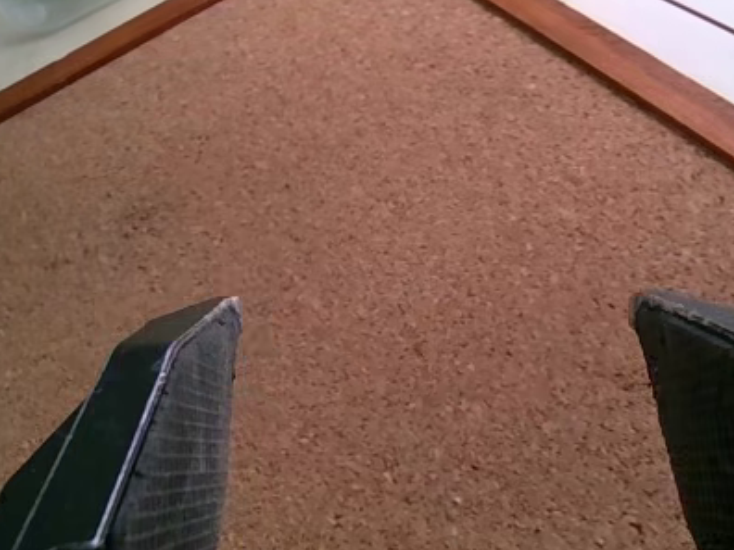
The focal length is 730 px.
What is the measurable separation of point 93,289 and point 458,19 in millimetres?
173

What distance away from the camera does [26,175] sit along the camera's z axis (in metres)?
0.29

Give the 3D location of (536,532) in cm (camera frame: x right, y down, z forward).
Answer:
(4.0, 6.1, 17.0)

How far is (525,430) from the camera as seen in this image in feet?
0.61

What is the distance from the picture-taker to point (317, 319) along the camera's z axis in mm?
219

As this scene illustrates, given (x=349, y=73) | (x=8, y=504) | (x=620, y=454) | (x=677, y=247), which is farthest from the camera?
(x=349, y=73)

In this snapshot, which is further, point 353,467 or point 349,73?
point 349,73

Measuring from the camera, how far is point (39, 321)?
9.50 inches

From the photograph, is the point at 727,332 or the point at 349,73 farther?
the point at 349,73

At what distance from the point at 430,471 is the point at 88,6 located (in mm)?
295

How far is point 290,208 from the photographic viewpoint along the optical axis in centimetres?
24.7

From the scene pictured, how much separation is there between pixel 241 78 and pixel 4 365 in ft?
0.46

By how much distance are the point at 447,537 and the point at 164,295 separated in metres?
0.12

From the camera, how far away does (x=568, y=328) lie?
199 millimetres

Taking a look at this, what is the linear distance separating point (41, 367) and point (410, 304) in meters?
0.12

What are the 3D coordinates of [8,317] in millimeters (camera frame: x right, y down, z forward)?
(-120, 14, 245)

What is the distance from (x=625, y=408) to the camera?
183 millimetres

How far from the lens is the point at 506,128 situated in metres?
0.25

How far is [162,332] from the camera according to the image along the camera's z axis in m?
0.09

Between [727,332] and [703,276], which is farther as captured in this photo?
[703,276]

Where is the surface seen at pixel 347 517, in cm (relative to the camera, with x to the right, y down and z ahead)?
(-0.5, 6.1, 18.2)

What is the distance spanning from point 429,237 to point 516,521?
0.297 ft

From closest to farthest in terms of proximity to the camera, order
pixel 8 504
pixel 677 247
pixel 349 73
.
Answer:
pixel 8 504, pixel 677 247, pixel 349 73
